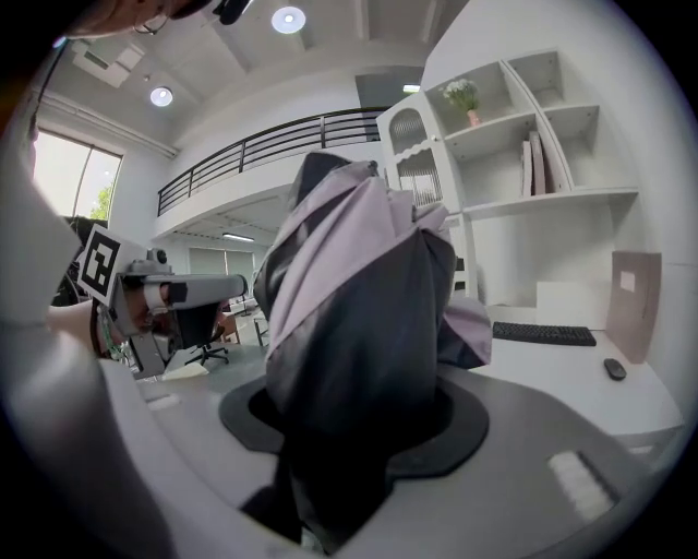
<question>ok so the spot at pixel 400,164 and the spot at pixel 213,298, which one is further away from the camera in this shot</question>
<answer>the spot at pixel 400,164</answer>
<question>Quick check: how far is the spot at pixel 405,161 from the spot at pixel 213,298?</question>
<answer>2.7 ft</answer>
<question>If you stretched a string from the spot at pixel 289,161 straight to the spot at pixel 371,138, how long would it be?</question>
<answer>4.1 ft</answer>
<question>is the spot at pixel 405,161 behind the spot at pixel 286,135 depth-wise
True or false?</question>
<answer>false</answer>
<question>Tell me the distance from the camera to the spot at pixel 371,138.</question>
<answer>6.7 ft</answer>
